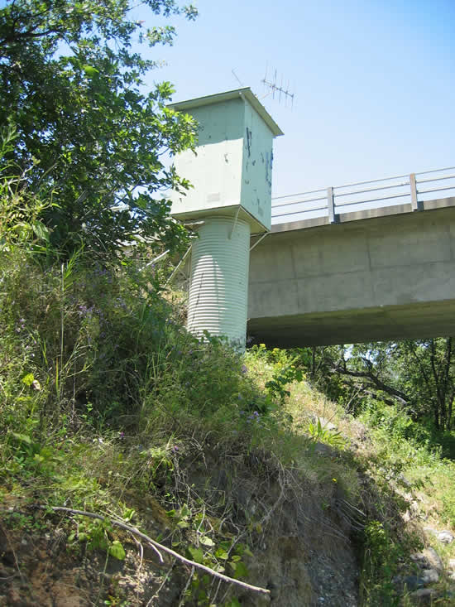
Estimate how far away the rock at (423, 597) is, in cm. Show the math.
Edge pixels: (410, 596), (436, 596)
Actual span ≈ 28.3 cm
Span in the image = 436 − 410 = 26 px
Focal length ≈ 530 px
Distance = focal length × actual span ÷ span in the image = 530 × 28.3 ÷ 26 = 576.9 cm
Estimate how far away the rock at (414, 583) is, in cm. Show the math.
Edge pixels: (404, 582), (425, 582)
Actual span ≈ 23.7 cm
Span in the image = 425 − 404 = 21 px
Distance = focal length × actual span ÷ span in the image = 530 × 23.7 ÷ 21 = 598.1 cm
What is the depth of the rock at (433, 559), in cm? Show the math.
Edge pixels: (425, 548), (442, 571)
Actual span ≈ 36.7 cm
Span in the image = √((442 − 425)² + (571 − 548)²) = 29 px
Distance = focal length × actual span ÷ span in the image = 530 × 36.7 ÷ 29 = 670.7 cm
